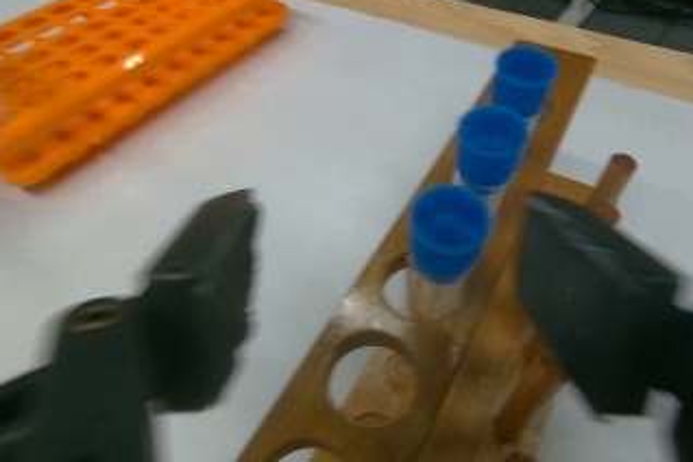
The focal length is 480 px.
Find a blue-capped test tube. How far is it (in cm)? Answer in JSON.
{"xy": [491, 140], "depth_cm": 11.4}
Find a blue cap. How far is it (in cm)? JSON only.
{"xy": [450, 214], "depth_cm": 9.8}
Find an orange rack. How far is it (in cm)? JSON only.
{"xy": [90, 62], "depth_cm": 29.4}
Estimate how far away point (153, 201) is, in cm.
27.6
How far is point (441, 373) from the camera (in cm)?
11.5
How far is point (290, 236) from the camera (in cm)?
25.3
